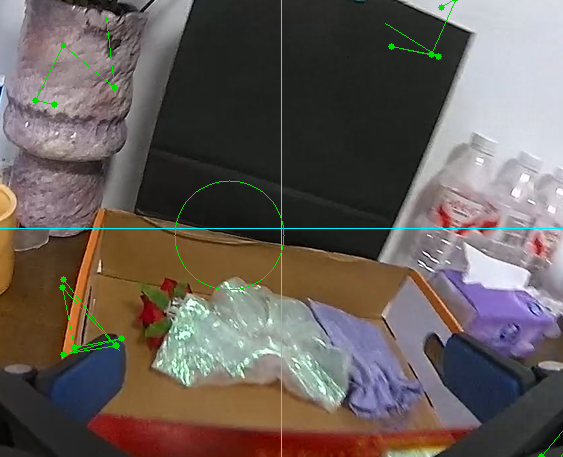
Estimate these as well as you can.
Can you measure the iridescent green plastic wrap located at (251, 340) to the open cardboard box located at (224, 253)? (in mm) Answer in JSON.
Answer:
{"value_mm": 110}
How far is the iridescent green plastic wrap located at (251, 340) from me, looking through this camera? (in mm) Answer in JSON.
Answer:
{"value_mm": 383}
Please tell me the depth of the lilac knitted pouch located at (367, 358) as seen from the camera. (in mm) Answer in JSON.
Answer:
{"value_mm": 439}
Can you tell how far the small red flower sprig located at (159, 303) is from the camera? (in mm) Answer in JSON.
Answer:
{"value_mm": 384}
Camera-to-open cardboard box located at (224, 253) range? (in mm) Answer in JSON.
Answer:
{"value_mm": 467}
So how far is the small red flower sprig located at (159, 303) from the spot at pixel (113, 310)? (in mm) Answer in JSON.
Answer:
{"value_mm": 59}
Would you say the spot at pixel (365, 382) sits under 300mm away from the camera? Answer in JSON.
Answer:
{"value": false}
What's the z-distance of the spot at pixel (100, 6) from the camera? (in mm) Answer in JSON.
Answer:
{"value_mm": 388}
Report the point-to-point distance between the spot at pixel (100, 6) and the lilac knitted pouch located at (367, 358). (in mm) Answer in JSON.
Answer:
{"value_mm": 395}
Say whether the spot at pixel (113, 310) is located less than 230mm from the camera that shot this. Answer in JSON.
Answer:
{"value": false}
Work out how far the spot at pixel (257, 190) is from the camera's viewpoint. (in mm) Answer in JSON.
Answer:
{"value_mm": 468}
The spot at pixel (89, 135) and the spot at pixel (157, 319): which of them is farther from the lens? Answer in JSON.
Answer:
{"value": "spot at pixel (89, 135)"}
